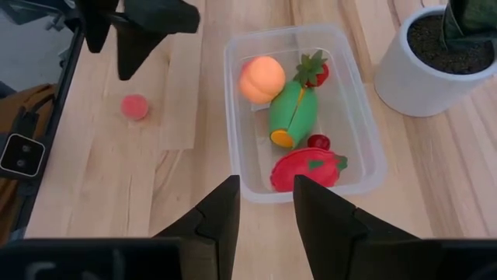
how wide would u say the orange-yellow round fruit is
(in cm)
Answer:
Approx. 4.8cm
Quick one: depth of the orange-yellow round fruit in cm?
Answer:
Approx. 25.4cm
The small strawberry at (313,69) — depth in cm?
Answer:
Approx. 26.8cm
